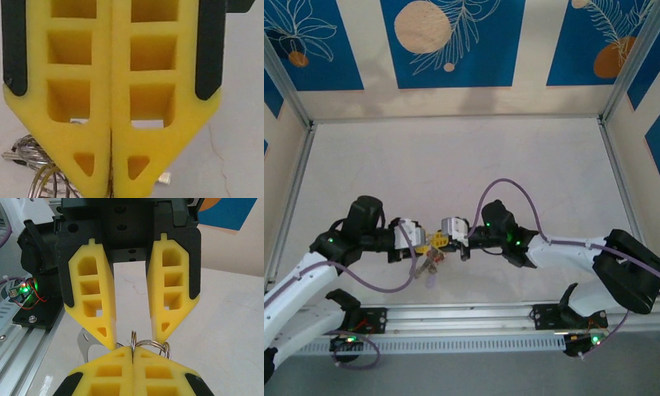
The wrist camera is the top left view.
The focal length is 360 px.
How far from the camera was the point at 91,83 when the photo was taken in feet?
0.27

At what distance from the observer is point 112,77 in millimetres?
82

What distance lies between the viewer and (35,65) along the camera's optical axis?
0.08m

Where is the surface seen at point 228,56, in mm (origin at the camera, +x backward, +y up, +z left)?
(-311, 35, -80)

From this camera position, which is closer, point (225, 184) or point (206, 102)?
point (206, 102)

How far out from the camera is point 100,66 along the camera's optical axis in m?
0.08

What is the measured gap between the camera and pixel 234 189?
25.6 cm

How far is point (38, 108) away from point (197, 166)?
0.664 ft

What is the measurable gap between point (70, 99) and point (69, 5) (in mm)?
23

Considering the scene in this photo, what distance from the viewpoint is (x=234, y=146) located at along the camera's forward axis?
0.27m

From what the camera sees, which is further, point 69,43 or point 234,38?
point 234,38

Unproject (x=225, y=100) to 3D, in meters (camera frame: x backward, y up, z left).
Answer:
(-0.291, -0.002, -0.073)

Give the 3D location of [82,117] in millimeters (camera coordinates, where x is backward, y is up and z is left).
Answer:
(-98, -5, 14)

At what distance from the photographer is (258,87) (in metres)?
0.29

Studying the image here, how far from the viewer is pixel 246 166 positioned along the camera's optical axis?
26.3 centimetres

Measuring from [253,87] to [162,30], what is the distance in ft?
0.76

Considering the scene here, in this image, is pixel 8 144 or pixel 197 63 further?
pixel 8 144

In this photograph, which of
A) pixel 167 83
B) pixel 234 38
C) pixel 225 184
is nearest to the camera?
pixel 167 83

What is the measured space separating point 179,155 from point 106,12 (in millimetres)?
204

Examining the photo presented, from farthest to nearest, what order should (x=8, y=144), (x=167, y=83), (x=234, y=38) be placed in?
(x=234, y=38) > (x=8, y=144) > (x=167, y=83)

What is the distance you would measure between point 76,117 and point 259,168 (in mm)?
198

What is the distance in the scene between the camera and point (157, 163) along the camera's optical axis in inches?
3.31
